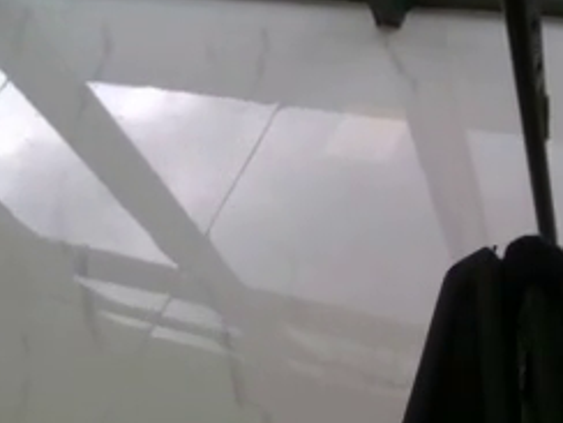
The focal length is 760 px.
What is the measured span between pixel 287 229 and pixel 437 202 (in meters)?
0.31

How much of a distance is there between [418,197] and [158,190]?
22.88 inches

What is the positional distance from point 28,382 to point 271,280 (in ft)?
1.62

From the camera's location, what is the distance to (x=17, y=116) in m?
2.04

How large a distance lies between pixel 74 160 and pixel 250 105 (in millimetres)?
424

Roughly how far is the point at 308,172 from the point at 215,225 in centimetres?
21.9

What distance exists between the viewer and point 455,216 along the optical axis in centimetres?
143.4

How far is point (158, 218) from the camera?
1688 millimetres

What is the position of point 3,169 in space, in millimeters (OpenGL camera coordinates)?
(-628, 87, -1937)

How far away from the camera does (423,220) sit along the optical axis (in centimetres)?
145.2

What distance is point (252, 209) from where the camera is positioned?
1616 mm

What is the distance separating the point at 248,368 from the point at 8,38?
129.8 cm

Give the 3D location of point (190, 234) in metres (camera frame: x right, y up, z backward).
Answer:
(-0.181, -0.052, -1.632)

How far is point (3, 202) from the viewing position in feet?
6.14

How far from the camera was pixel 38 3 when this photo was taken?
7.556 ft

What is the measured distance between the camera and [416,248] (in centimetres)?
142.1

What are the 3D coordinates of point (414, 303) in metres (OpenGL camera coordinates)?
(0.238, -0.167, -1.352)

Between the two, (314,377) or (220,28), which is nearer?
(314,377)

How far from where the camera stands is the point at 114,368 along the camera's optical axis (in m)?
1.50

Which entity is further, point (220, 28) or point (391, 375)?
point (220, 28)
